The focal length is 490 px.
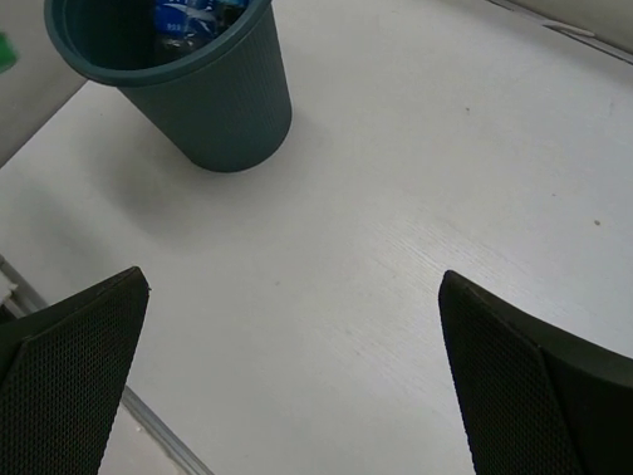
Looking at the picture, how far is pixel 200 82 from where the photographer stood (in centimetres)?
43.2

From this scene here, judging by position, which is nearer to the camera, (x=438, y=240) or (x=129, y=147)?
(x=438, y=240)

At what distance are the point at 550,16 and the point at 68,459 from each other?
2.495 ft

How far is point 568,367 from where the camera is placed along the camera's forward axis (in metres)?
0.078

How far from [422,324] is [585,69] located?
39.8 cm

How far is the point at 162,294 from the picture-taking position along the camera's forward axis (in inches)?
24.10

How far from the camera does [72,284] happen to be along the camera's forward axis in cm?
63.5

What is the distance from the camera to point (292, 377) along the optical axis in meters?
0.556

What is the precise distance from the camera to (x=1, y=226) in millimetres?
682

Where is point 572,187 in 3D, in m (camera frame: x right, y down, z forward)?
(0.302, -0.059, 0.579)

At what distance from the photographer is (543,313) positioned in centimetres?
53.7

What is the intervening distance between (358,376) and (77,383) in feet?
1.523

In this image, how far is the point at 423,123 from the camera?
0.637m

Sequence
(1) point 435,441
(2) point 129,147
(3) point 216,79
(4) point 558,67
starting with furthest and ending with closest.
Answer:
(2) point 129,147 → (4) point 558,67 → (1) point 435,441 → (3) point 216,79

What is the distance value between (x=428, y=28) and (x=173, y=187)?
1.380 ft

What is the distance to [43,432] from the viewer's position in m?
0.094

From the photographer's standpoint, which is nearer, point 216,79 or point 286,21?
point 216,79

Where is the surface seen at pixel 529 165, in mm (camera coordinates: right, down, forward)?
(259, -88, 597)

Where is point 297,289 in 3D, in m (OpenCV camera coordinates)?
(-0.023, 0.062, 0.588)

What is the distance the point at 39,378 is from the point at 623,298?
0.583 metres

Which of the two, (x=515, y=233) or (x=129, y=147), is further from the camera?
(x=129, y=147)

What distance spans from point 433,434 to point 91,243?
1.594 ft

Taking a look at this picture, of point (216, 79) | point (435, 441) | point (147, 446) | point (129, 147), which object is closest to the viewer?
point (216, 79)
